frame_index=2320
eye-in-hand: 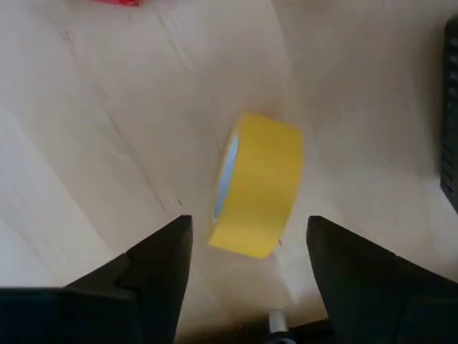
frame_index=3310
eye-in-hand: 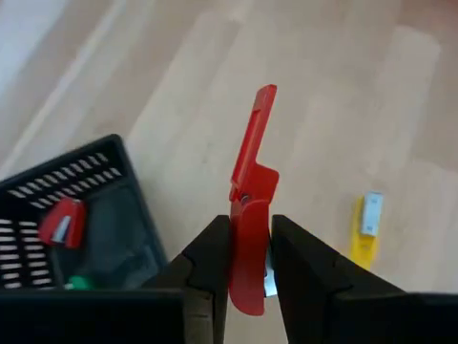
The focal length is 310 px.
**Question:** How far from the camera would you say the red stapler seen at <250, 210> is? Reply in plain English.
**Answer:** I'd estimate 9.6 cm.

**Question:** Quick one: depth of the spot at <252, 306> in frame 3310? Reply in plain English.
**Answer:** Estimated at 9.5 cm.

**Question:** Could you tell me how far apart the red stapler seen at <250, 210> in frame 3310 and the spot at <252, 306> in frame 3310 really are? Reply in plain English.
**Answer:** Straight line: 3.0 cm.

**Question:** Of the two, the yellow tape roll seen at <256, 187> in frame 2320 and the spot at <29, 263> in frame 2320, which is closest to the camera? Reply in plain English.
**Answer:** The yellow tape roll seen at <256, 187> in frame 2320 is nearer.

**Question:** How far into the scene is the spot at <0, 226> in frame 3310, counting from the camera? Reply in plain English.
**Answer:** Roughly 21.4 cm.

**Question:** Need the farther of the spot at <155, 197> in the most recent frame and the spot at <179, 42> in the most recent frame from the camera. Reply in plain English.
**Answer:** The spot at <179, 42> in the most recent frame, I'd say.

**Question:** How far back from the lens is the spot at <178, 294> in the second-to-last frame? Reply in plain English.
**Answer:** 8.4 cm from the camera.

